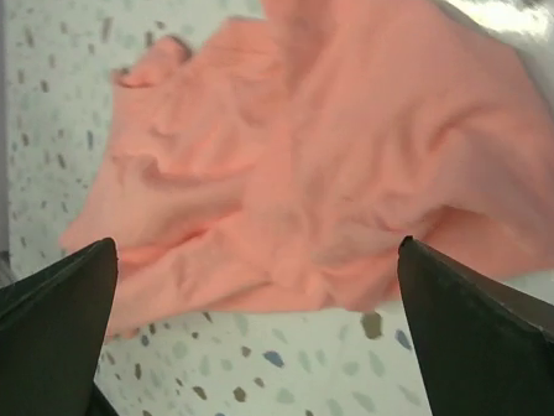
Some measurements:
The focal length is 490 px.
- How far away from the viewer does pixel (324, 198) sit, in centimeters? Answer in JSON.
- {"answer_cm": 25.0}
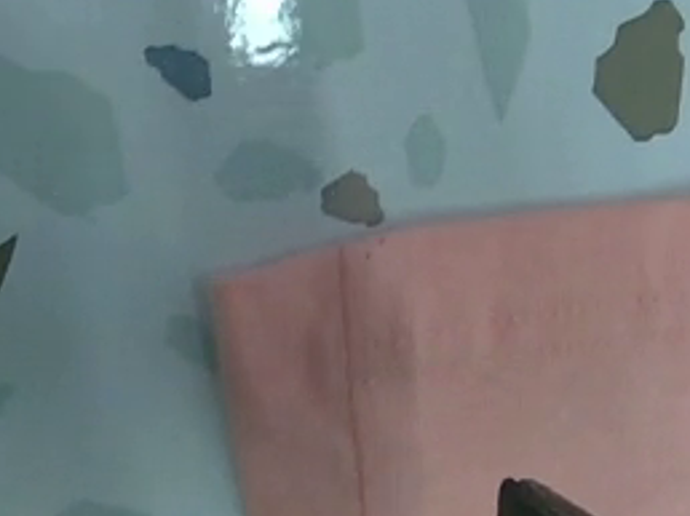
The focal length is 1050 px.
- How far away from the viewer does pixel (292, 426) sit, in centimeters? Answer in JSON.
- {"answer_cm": 17.7}
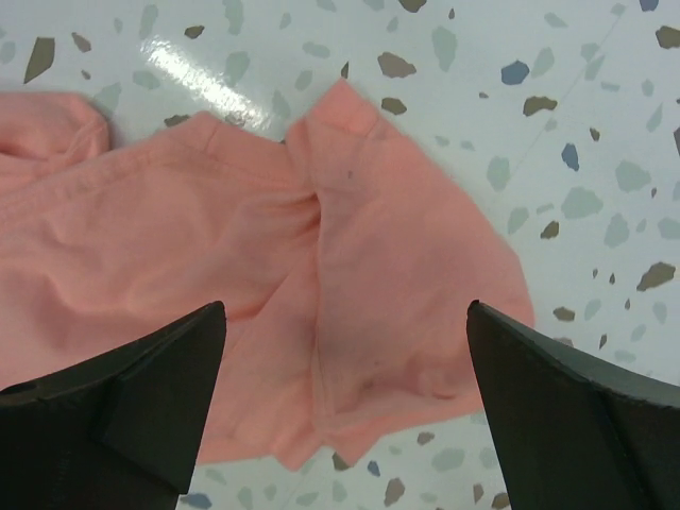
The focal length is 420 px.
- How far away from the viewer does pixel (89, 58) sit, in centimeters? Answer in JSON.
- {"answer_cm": 21.4}
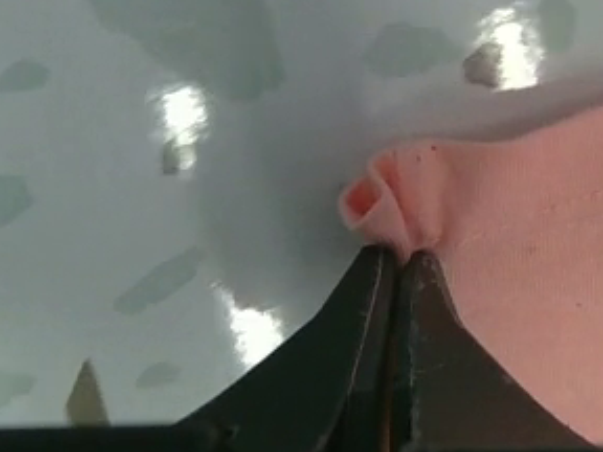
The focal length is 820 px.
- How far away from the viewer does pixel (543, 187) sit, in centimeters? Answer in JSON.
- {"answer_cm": 14.9}
